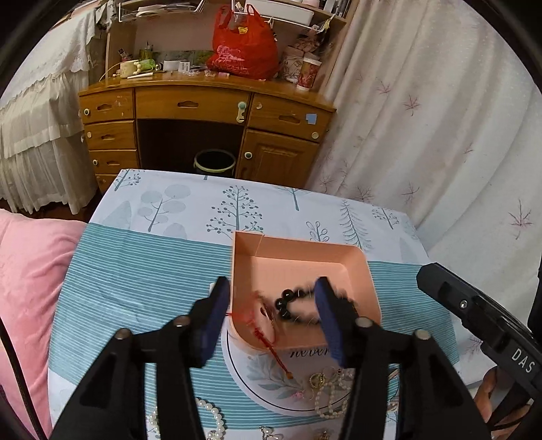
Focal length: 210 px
range the pink box at x=301, y=260 to the wooden desk at x=203, y=114: 72.9 cm
farther from viewpoint the wooden desk at x=203, y=114 vs the pink box at x=301, y=260: the wooden desk
the tablecloth at x=142, y=270 camera range: 22.1 cm
Distance (the plate at x=271, y=382, point x=371, y=144): 62.6 cm
point x=249, y=401 z distance from camera: 16.0 cm
viewer distance to the plate at x=271, y=382: 17.8 cm
foreground pick, point x=423, y=185 vs point x=179, y=251: point x=179, y=251
